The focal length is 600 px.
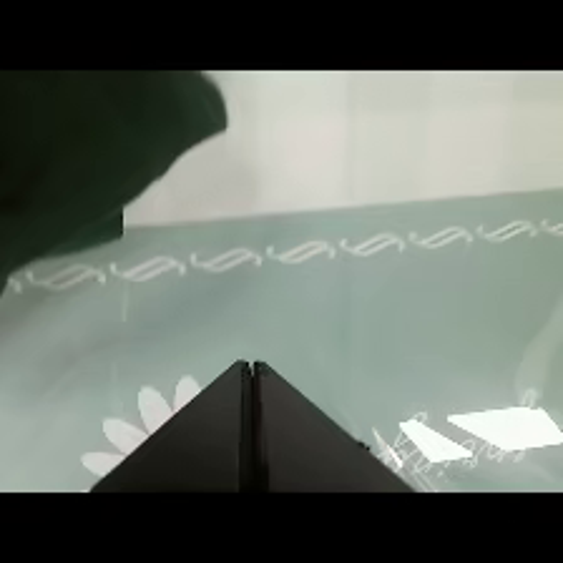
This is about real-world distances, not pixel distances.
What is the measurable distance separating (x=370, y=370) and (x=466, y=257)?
0.07 m

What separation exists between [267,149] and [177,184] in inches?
1.62

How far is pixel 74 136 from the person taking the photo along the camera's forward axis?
0.777 ft

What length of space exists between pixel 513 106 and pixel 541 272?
8.6 cm

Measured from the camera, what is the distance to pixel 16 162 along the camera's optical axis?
0.771ft

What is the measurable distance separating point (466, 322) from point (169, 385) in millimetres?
151

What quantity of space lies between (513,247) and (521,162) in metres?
0.04

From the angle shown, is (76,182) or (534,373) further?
(534,373)

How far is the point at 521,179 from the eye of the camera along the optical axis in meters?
0.29

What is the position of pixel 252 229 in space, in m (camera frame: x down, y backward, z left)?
(-0.027, -0.267, 0.004)

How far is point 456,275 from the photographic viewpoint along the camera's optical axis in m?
0.30

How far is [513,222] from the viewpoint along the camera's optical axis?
11.58 inches

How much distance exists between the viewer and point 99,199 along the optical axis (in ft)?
0.81

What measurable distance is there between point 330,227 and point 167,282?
3.05 inches

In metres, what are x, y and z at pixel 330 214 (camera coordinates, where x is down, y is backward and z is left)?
(-0.034, -0.273, -0.031)

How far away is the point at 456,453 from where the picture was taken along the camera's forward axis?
1.086 ft

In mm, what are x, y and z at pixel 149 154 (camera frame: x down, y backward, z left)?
(-56, -246, 46)

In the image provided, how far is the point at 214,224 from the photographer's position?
0.26 m

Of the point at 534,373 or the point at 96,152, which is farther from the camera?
the point at 534,373

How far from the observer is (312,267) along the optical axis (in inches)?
10.99
